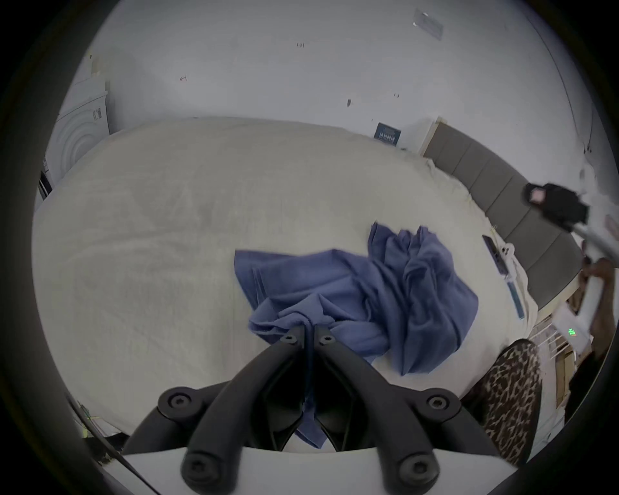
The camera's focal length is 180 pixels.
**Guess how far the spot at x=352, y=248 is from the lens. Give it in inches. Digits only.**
11.4

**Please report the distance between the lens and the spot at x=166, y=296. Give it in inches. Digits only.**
6.8

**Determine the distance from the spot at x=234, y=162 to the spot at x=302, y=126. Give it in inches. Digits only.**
22.5

